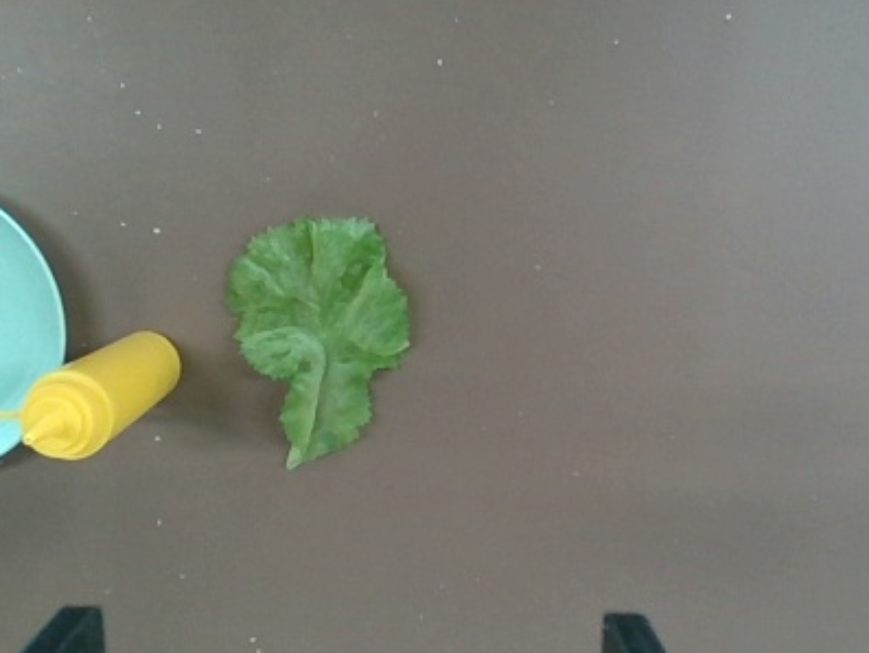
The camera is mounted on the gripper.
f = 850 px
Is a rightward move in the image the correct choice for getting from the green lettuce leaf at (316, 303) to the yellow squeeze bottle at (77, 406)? no
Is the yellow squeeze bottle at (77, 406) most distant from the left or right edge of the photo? right
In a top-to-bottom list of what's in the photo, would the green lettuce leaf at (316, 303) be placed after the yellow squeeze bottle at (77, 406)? no
